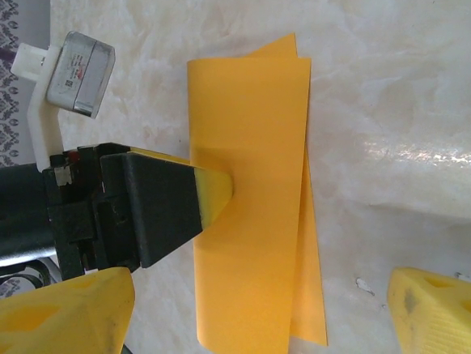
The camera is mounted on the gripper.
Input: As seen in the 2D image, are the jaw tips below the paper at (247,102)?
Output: Yes.
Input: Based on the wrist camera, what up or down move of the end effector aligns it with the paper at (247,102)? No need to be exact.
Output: Estimate: 2 cm up.
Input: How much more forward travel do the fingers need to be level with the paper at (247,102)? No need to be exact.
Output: 14 cm along the approach axis.
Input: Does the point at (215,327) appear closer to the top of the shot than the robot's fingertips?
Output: No.
